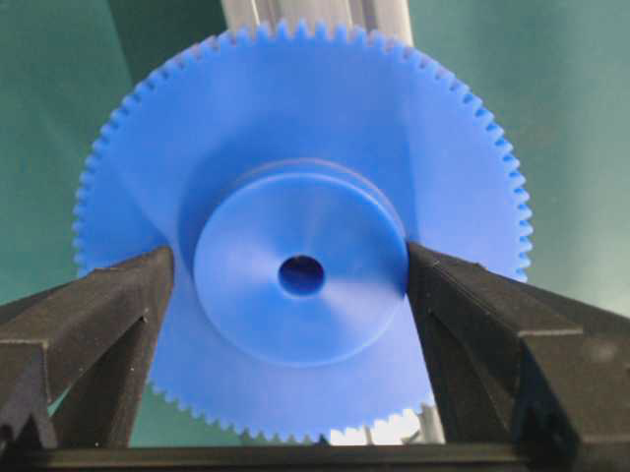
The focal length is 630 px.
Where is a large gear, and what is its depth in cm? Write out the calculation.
Pixel: (283, 156)
Opposite edges: (159, 390), (430, 59)
Apparent size = sqrt((430 - 159)^2 + (390 - 59)^2) = 428 px
Real size: about 12.0 cm
Distance = focal length * real size / apparent size = 630 * 12.0 / 428 = 17.7 cm
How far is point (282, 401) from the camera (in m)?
0.18
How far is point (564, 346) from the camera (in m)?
0.09
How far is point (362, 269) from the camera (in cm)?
15.8
